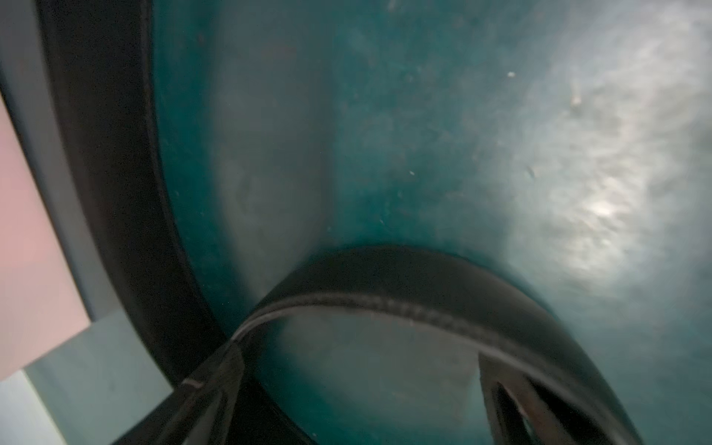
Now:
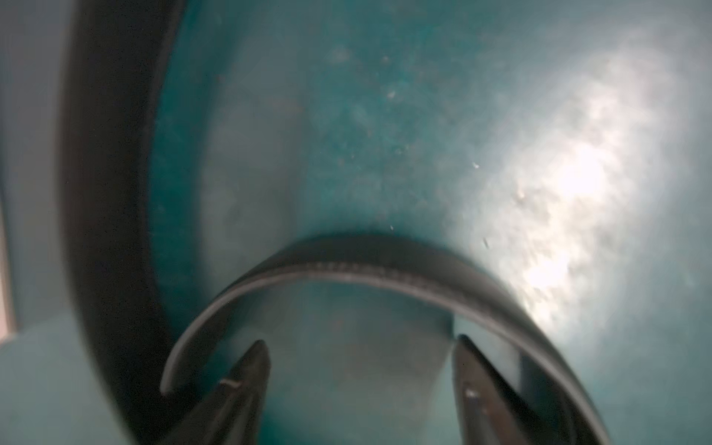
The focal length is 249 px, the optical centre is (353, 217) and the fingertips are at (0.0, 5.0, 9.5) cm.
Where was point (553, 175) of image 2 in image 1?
[623, 64]
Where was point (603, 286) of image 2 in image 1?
[701, 202]
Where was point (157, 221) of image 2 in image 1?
[176, 206]
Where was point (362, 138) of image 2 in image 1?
[364, 70]
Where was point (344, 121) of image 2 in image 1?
[341, 54]
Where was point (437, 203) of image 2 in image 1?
[463, 133]
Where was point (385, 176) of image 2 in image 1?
[397, 112]
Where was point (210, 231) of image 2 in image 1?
[230, 208]
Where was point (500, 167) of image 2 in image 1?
[545, 68]
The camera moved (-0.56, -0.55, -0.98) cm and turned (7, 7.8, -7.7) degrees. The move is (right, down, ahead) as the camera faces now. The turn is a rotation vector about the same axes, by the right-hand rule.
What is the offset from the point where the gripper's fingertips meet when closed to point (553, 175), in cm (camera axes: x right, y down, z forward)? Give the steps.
Same point in image 1: (623, 64)
Lens distortion: small, but non-square pixels can throw off triangulation
Depth ≈ 8.2 cm
Right of the camera = (x - centre x) * depth / focal length = (553 - 353) * 8.2 / 249 = 6.6 cm
Down from the camera = (y - centre y) * depth / focal length = (175 - 217) * 8.2 / 249 = -1.4 cm
Offset = (right, down, depth) - fingertips = (6.6, -1.4, 8.2) - (0.0, 5.0, 9.5) = (6.6, -6.4, -1.3) cm
Between the fingers? no
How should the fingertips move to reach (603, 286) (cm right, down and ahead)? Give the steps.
Same point in image 1: (701, 202)
Lens distortion: small, but non-square pixels can throw off triangulation
Depth ≈ 8.5 cm
Right of the camera ≈ 8.6 cm
Down from the camera ≈ 2.2 cm
Offset = (right, down, depth) - fingertips = (8.6, 2.2, 8.5) - (0.0, 5.0, 9.5) = (8.6, -2.8, -1.0) cm
Between the fingers? no
